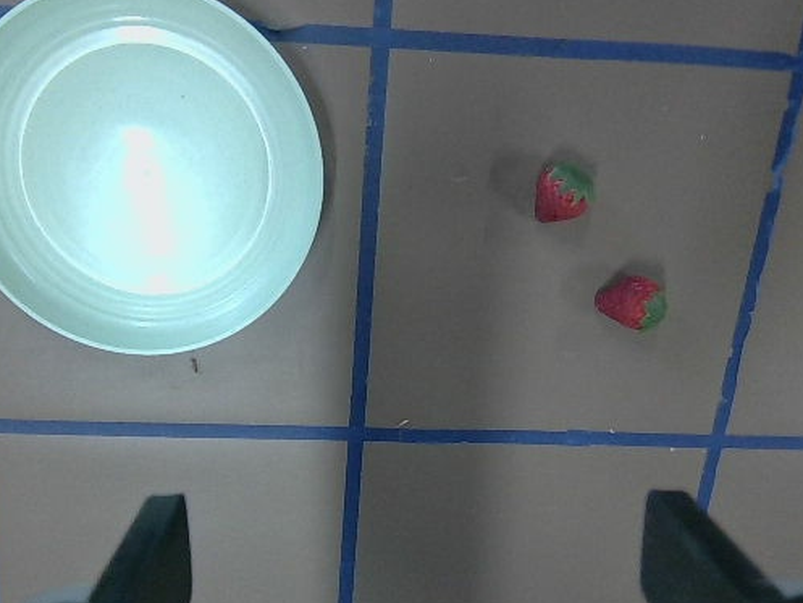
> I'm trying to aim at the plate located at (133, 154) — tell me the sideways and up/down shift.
left by 141 millimeters, up by 78 millimeters
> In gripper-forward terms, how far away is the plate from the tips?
roughly 271 millimeters
